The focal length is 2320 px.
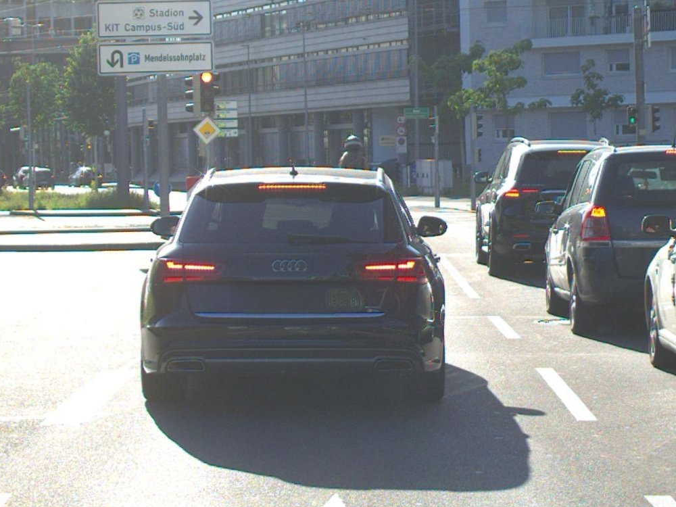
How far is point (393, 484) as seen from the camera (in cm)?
1053

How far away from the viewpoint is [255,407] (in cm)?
1371

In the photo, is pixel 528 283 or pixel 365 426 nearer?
pixel 365 426

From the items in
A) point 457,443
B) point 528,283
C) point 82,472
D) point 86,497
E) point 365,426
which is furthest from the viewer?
point 528,283

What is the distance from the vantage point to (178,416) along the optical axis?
43.5 ft

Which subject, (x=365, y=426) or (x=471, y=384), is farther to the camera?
(x=471, y=384)

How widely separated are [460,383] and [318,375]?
952 millimetres

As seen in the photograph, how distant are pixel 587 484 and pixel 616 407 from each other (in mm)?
3221

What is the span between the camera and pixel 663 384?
48.9 ft

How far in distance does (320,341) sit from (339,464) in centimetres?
158

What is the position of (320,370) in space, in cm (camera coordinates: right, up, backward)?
(-10, -65, -1300)

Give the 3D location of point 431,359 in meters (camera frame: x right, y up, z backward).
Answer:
(0.53, -0.60, -13.12)

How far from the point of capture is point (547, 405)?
13759 millimetres

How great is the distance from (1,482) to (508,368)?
20.0 feet

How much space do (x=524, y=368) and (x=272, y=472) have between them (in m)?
5.34

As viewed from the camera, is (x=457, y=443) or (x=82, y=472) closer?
(x=82, y=472)

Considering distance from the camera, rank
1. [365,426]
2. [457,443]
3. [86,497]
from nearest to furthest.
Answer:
1. [86,497]
2. [457,443]
3. [365,426]

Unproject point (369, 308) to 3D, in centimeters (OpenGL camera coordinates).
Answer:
(18, -31, -1312)

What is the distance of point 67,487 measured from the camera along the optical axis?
1037cm

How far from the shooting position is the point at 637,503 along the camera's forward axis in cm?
1012

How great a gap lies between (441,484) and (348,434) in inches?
75.9

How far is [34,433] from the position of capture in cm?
1254

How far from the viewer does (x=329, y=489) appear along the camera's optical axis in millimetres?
10556
